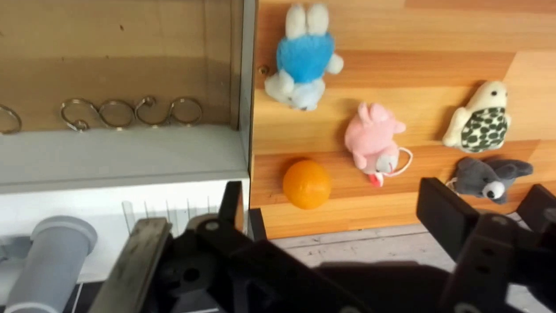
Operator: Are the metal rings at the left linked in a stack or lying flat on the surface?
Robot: The metal rings are lying flat on the surface.
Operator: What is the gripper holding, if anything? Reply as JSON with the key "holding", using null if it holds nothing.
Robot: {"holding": null}
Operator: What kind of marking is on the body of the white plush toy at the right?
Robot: Dark spots or patches
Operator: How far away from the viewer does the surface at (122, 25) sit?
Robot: I'd say 313mm.
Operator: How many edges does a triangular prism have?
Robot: A triangular prism has nine edges.
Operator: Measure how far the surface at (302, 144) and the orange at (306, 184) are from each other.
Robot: Straight line: 35mm.
